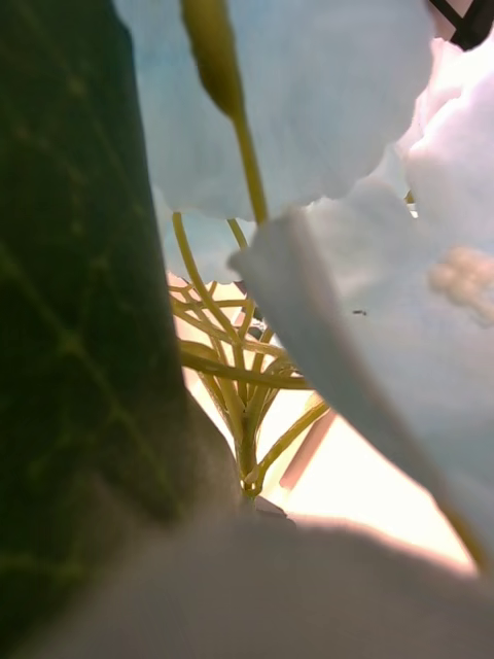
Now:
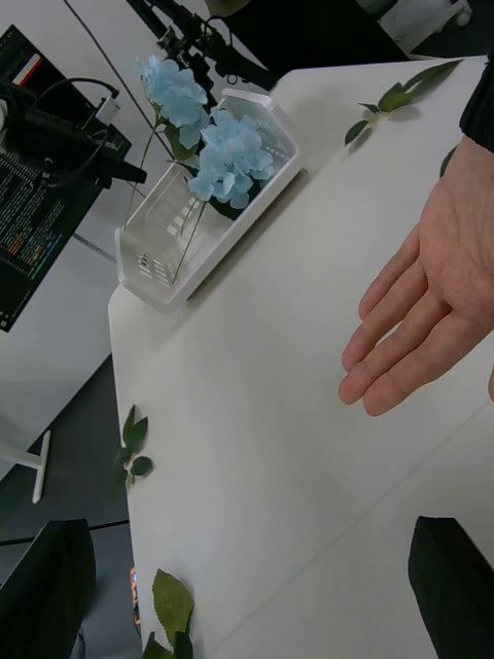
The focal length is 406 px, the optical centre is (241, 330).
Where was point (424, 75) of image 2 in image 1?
out of view
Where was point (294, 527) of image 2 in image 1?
out of view
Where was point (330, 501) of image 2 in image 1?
out of view
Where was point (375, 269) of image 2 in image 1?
out of view
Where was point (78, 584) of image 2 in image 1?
on the gripper
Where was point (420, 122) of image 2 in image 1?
out of view
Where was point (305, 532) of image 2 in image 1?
out of view
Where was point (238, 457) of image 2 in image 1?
out of view
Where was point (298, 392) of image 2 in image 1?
out of view
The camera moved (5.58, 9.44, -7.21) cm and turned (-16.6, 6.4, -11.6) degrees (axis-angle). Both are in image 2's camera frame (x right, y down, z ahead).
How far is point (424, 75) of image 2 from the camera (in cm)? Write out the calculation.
In image 1: out of view, so can't triangulate
Depth by eye ≈ 53.0 cm
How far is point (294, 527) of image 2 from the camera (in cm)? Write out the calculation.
In image 1: out of view, so can't triangulate
Depth by eye ≈ 35.5 cm
